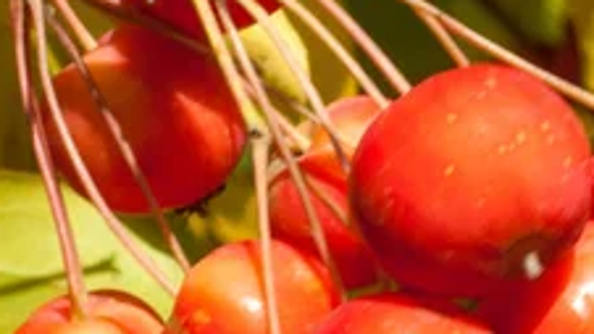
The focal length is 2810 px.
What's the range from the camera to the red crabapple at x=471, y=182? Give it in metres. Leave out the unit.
0.264
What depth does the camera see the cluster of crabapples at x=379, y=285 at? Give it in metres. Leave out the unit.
0.289
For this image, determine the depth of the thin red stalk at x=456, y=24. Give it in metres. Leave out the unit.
0.284
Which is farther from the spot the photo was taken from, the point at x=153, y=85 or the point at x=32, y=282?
point at x=32, y=282
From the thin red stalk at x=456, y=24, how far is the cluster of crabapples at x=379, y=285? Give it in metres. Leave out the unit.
0.028
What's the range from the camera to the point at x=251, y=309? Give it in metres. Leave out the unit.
0.278
